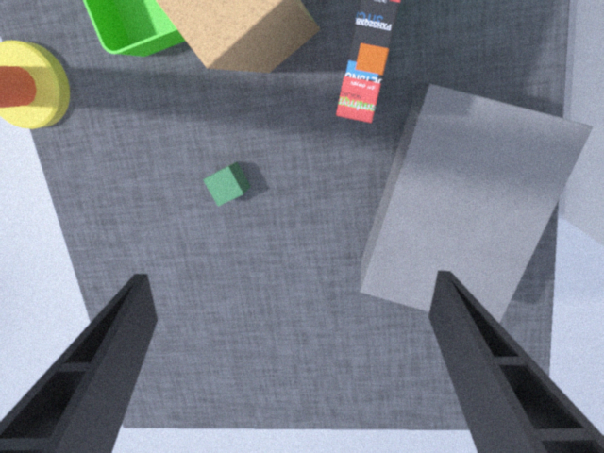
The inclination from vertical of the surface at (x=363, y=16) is 89°.
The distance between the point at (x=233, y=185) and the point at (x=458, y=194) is 219 mm.
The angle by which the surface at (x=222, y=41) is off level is 0°.
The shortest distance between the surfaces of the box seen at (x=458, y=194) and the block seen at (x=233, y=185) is 140 mm.
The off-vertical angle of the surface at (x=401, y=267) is 90°.
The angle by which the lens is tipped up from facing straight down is 20°.
